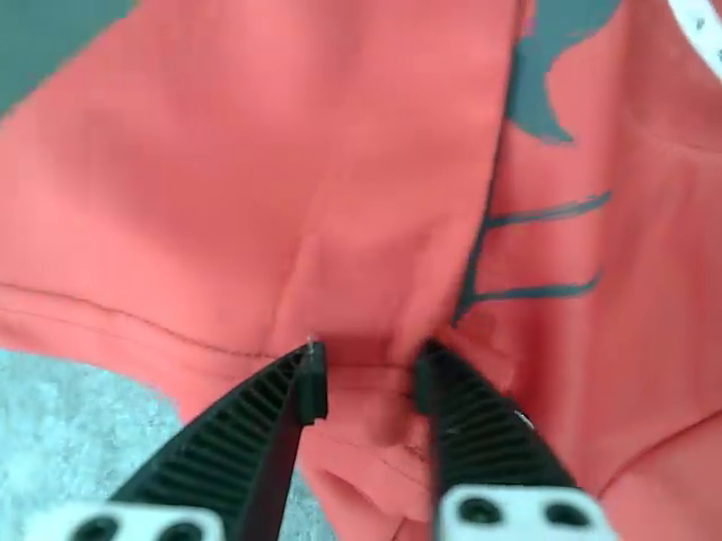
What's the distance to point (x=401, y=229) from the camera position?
About 139mm.
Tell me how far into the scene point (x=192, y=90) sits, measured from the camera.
About 151mm.
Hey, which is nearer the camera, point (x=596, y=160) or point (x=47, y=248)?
Point (x=596, y=160).
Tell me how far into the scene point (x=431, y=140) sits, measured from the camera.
About 140mm.
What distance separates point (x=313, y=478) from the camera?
About 149mm.
